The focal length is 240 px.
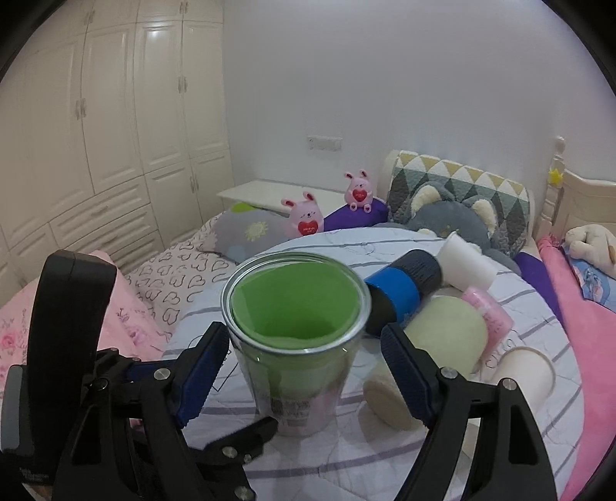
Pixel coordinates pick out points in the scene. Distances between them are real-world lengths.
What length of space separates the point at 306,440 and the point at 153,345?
1.873 ft

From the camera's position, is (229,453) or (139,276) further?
(139,276)

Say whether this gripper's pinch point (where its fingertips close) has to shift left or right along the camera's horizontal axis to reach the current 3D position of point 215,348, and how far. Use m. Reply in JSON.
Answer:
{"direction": "left", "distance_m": 0.041}

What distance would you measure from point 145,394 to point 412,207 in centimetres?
94.6

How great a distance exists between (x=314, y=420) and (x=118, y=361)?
0.512 ft

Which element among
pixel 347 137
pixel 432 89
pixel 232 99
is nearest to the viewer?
pixel 432 89

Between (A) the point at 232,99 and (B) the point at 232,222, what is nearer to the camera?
(B) the point at 232,222

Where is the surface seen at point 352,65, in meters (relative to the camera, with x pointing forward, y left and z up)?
(0.894, -0.253, 1.031)

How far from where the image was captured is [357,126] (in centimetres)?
108.8

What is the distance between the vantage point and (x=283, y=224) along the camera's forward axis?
1059 millimetres

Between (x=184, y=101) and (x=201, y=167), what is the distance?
0.559 m

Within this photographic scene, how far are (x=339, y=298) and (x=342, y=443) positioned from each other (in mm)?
124

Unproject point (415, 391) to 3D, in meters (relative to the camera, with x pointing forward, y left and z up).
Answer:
(0.075, -0.043, -0.049)

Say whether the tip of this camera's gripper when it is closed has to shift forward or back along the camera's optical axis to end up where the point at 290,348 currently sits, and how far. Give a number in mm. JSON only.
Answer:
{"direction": "back", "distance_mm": 48}

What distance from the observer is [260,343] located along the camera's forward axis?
0.271 feet

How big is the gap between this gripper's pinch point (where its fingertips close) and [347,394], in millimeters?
97

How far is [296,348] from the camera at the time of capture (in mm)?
81

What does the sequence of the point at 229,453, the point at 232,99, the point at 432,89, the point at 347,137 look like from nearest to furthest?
the point at 229,453 < the point at 432,89 < the point at 347,137 < the point at 232,99

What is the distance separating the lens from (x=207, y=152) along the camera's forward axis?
1.610m

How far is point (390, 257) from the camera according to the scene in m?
0.354

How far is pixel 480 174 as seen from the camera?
2.469 feet

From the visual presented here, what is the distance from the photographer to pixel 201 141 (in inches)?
60.31

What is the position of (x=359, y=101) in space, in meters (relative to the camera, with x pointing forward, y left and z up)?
(1.000, -0.286, 0.841)

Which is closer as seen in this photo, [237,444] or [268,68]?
[237,444]

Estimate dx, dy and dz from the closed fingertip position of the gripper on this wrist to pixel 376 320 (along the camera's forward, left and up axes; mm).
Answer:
(96, -71, -20)

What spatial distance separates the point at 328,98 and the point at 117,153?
1.353 metres

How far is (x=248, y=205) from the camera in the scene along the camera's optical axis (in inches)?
50.23
